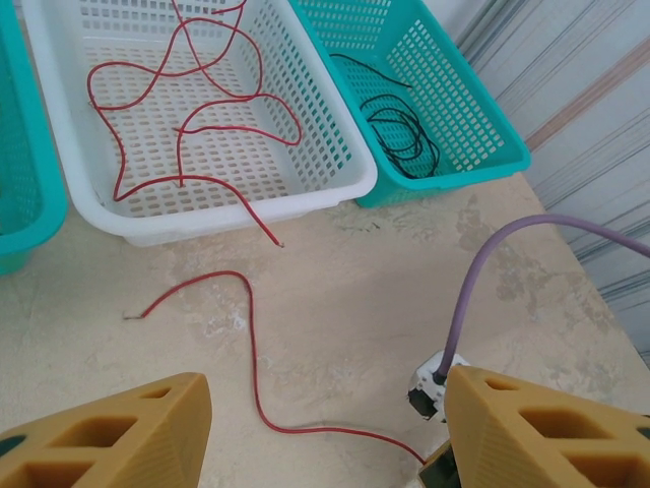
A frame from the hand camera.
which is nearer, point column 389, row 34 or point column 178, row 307 point column 178, row 307
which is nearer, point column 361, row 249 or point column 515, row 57 point column 361, row 249
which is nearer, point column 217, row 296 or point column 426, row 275 point column 217, row 296
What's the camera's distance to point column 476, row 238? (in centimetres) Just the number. 57.1
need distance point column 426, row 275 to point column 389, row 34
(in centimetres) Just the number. 41.6
